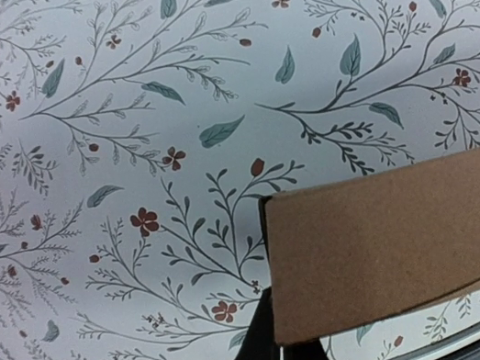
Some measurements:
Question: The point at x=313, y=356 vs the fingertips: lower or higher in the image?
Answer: lower

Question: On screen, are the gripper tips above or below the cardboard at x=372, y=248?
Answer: below

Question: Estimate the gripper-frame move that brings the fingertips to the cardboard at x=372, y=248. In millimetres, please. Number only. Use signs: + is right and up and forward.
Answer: +24, +27, -3

